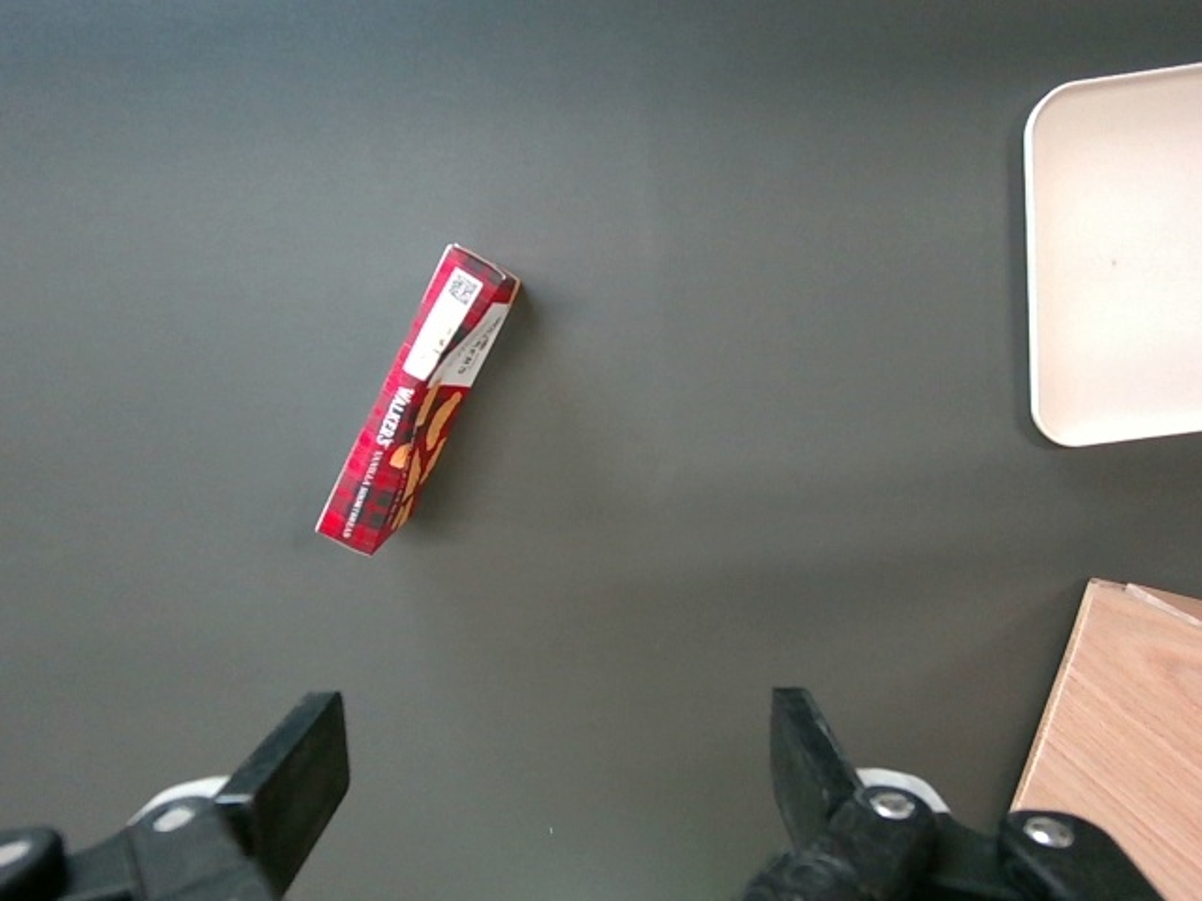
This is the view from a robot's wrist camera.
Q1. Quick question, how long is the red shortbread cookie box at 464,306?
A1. around 21.1 cm

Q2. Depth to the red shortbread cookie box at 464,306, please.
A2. Depth: 45.0 cm.

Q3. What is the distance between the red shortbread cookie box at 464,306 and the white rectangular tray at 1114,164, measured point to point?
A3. Roughly 48.9 cm.

